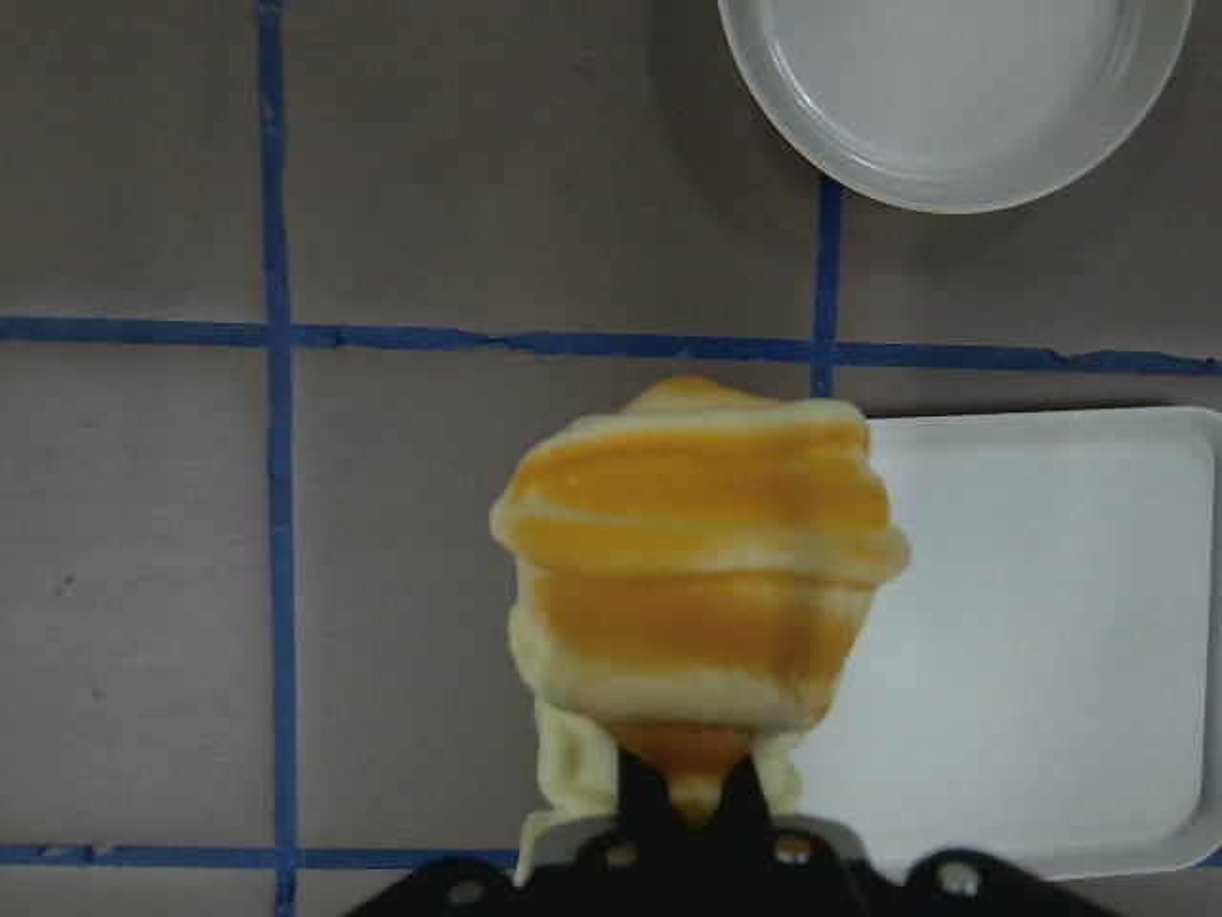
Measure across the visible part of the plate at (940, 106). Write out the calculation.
Physical size: about 16.6 cm
Edge pixels: (760, 106), (1150, 106)
Size in pixels = 1150 - 760 = 390 px
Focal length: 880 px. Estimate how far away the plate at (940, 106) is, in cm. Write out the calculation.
Distance = focal length * physical size / size in pixels = 880 * 16.6 / 390 = 37.5 cm
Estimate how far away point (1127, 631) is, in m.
0.41
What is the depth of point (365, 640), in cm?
39.8
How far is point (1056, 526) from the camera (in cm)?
40.6
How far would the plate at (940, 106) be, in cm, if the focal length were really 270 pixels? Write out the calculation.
Distance = focal length * physical size / size in pixels = 270 * 16.6 / 390 = 11.5 cm
